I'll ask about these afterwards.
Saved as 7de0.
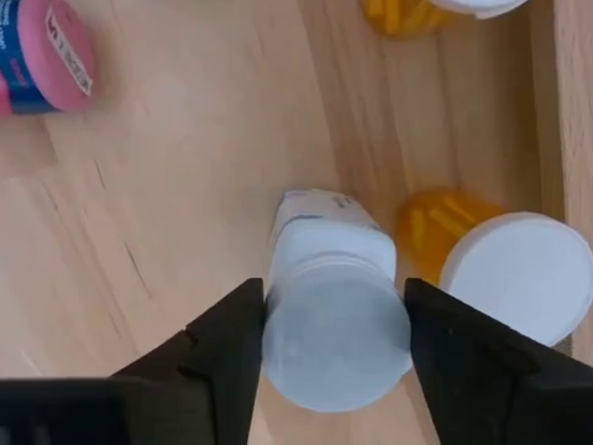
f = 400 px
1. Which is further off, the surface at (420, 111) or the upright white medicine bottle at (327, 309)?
The surface at (420, 111)
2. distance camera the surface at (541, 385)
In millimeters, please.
~55 millimetres
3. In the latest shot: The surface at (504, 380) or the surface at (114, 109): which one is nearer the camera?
The surface at (504, 380)
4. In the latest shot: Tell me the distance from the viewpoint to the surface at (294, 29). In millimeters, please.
~153 millimetres
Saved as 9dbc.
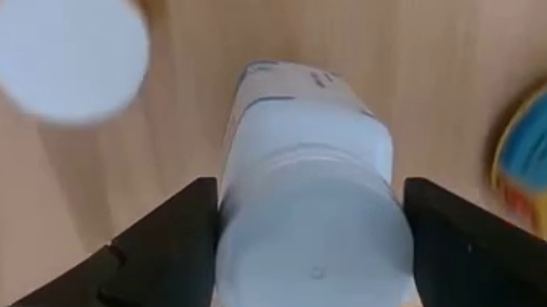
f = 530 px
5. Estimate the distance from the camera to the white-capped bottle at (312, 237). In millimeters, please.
~96 millimetres
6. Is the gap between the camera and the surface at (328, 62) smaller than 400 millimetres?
Yep
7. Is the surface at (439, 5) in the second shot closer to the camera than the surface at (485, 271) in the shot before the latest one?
Nope
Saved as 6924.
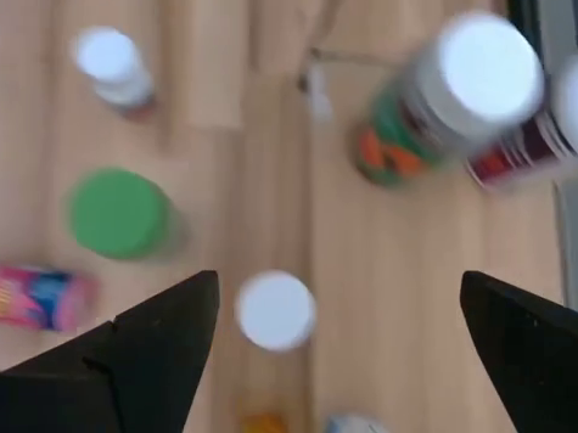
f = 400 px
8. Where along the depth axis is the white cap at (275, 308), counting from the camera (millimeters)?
~233 millimetres
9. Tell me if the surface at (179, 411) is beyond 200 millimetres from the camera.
Nope
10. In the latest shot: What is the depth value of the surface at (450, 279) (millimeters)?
~274 millimetres
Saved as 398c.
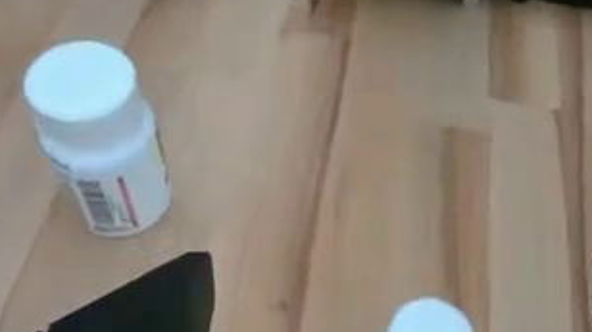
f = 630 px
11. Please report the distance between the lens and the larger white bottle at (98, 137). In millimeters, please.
~263 millimetres
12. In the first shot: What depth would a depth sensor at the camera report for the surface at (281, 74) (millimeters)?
~157 millimetres
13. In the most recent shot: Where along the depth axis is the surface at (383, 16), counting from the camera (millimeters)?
~420 millimetres
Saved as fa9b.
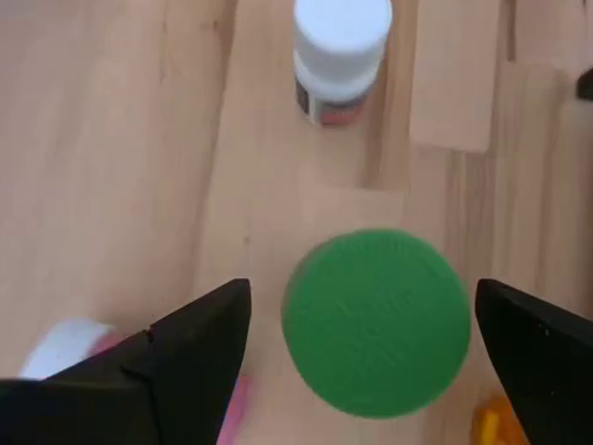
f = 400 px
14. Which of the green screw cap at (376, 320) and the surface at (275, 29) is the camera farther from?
The surface at (275, 29)
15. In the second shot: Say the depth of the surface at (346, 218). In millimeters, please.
~95 millimetres
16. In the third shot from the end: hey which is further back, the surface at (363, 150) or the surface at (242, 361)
The surface at (242, 361)
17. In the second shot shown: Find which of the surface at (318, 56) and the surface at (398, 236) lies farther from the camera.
The surface at (318, 56)
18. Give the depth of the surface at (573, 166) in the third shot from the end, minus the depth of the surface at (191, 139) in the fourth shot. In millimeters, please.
-150 millimetres
